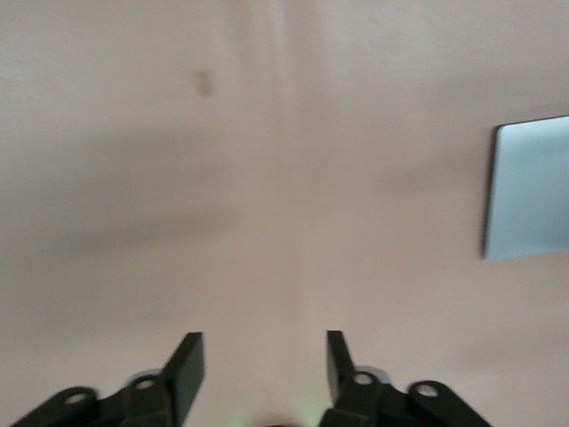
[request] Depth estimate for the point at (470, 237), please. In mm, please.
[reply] 529 mm
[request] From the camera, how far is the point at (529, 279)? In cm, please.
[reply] 57.0 cm
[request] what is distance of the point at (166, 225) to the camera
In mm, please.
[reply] 475 mm
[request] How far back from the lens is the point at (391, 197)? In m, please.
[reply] 0.492 m
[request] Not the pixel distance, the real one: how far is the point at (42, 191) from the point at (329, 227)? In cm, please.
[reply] 38.5 cm
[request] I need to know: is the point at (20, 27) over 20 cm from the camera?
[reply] yes
